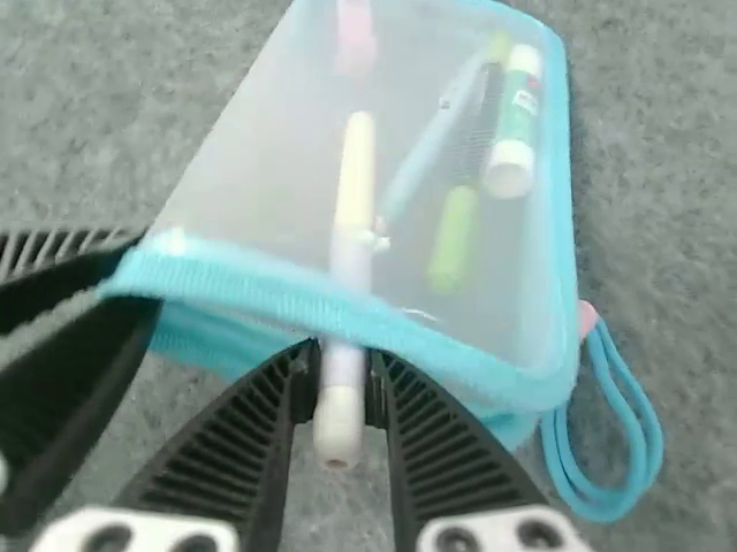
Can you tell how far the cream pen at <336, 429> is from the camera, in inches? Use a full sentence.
The camera is separated from the cream pen at <336, 429> by 5 inches.

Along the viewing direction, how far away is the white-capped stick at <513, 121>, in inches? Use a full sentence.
Measured from the camera, the white-capped stick at <513, 121> is 10 inches away.

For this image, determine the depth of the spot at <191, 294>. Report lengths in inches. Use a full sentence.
The depth of the spot at <191, 294> is 6 inches.

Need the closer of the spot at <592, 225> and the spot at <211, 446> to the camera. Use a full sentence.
In the depth comparison of the spot at <592, 225> and the spot at <211, 446>, the closer one is the spot at <211, 446>.

